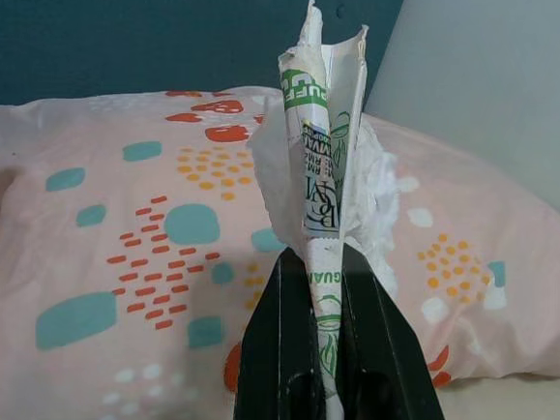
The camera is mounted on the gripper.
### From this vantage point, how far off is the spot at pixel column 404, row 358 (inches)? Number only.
2.6

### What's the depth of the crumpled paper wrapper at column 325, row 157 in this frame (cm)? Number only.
9.1

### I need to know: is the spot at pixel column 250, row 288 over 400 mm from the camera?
Nope.

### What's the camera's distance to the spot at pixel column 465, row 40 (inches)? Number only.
33.9

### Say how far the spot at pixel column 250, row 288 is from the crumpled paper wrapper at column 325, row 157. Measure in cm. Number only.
14.6

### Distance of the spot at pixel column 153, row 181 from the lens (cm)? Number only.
24.6

